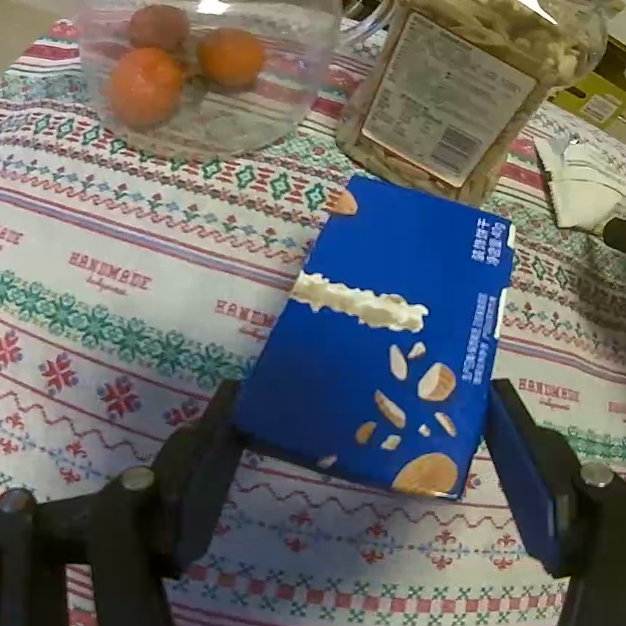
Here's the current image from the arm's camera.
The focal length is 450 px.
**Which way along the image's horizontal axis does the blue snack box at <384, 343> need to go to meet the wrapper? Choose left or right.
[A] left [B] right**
[B] right

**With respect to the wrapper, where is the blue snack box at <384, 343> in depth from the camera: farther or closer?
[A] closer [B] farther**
[A] closer

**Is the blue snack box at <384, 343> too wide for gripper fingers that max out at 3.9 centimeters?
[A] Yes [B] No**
[A] Yes

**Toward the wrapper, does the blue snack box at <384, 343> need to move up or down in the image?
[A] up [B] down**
[A] up

